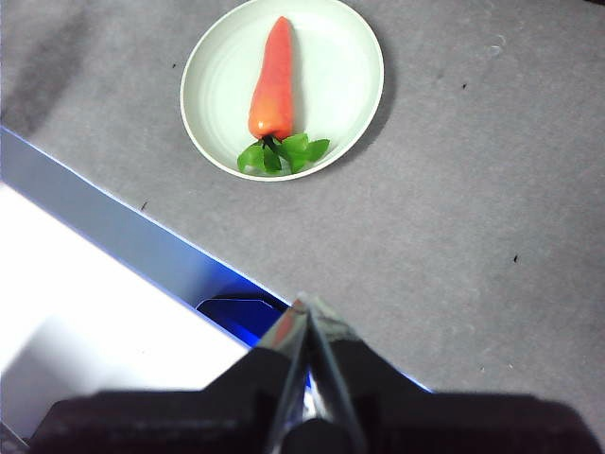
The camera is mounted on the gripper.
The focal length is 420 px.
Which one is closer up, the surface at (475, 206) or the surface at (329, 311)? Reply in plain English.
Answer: The surface at (329, 311) is closer to the camera.
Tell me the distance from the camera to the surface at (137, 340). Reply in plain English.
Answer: Close to 387 mm.
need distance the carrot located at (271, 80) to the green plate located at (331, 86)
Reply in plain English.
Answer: 60 mm or so.
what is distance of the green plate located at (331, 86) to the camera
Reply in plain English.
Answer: About 420 mm from the camera.
